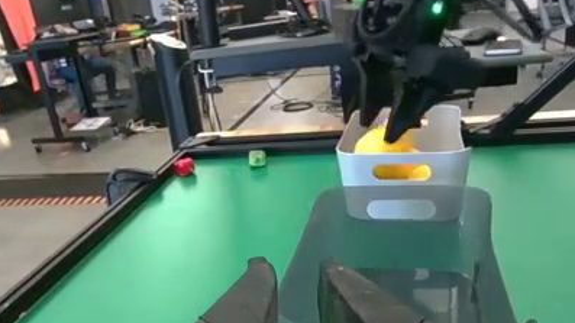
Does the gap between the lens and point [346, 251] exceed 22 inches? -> no
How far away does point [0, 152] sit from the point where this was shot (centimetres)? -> 439.0 centimetres
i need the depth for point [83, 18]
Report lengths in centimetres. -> 404.6 centimetres
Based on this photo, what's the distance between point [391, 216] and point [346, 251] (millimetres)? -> 52 millimetres
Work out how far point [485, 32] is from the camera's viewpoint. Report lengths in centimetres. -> 133.7 centimetres
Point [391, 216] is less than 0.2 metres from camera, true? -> no
